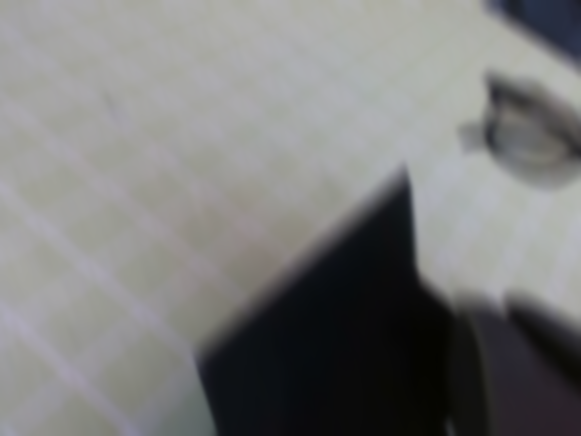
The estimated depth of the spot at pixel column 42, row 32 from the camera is 0.45 m.
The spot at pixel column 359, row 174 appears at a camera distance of 0.44 m.
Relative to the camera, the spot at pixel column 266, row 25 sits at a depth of 0.55 m.
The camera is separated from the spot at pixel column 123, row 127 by 0.40 m.
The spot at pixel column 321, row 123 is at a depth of 0.47 m.
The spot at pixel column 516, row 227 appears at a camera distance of 0.46 m.
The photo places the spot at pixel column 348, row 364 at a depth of 0.30 m.
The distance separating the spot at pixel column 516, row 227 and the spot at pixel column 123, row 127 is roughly 0.32 m.
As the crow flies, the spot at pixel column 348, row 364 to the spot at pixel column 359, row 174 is 0.18 m.
